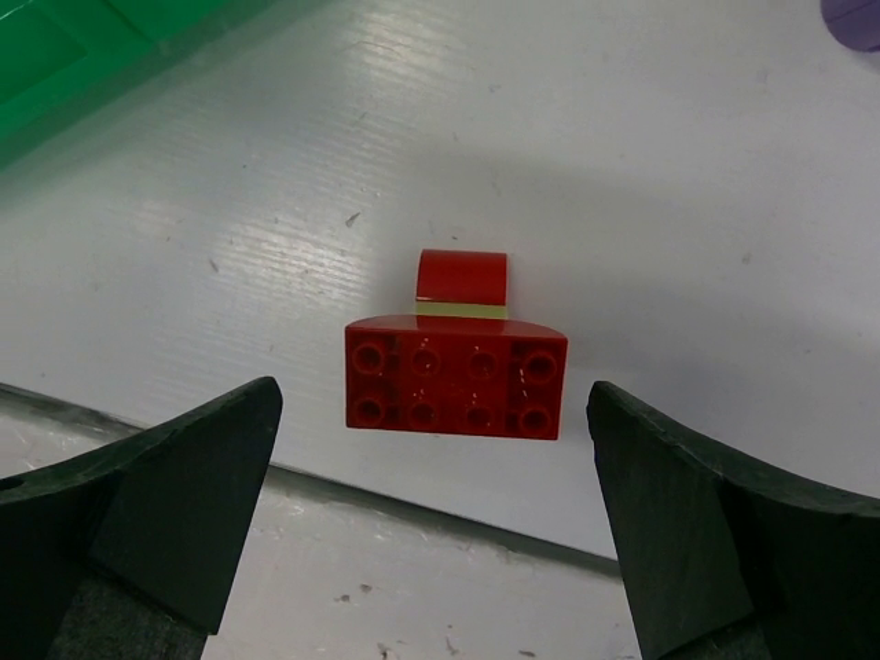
Determine the axial distance between the fingertips and the red lego located at (x=429, y=374).

Approx. 0.2in.

